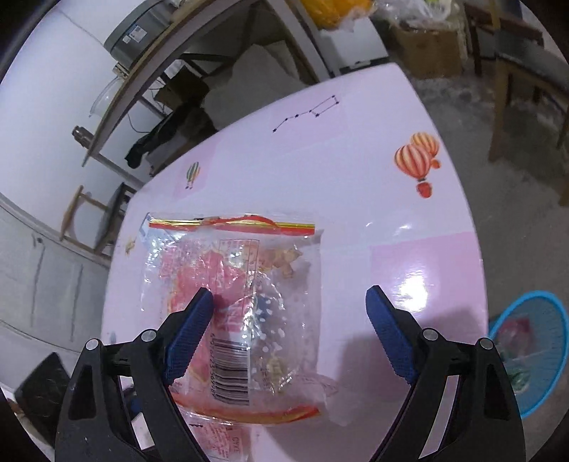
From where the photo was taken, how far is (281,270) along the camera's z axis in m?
0.130

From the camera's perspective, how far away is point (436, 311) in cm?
9.2

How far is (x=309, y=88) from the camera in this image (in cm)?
23.3

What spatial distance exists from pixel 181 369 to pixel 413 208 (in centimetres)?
14.9

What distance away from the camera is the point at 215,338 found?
0.108m

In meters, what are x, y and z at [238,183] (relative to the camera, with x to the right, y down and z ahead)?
(-0.054, -0.053, 0.221)

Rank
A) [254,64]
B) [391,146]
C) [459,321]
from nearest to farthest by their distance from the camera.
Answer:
1. [459,321]
2. [391,146]
3. [254,64]

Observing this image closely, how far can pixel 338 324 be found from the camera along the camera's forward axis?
0.117 m

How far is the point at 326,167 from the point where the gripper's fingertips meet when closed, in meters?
0.101

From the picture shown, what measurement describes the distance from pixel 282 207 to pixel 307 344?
4.13 inches

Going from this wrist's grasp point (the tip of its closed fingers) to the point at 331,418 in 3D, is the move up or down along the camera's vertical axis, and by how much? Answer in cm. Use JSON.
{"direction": "down", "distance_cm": 7.2}

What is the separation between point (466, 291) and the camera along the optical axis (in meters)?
0.086

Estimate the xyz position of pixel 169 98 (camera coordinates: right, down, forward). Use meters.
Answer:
(-0.854, -0.955, 1.157)

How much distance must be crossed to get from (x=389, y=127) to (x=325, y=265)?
12.3cm

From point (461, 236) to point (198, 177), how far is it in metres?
0.305

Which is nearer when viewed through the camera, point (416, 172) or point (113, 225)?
point (416, 172)

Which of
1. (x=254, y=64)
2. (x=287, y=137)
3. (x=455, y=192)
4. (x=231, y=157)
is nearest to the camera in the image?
(x=455, y=192)

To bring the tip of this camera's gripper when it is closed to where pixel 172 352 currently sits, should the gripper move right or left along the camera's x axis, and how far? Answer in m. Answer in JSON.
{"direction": "left", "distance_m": 0.045}

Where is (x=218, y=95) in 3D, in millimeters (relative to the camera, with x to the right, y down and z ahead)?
(-343, -664, 860)

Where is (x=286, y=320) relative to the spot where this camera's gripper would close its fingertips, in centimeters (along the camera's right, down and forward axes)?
(-0.3, 1.5, -0.8)

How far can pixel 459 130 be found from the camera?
55.1cm

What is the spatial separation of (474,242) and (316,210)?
11.0cm

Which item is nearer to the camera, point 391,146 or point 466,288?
point 466,288

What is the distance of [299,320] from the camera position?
0.125 m

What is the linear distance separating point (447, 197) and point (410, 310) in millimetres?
74

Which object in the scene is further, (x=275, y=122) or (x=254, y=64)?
(x=254, y=64)

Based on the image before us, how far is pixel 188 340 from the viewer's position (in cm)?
8.0
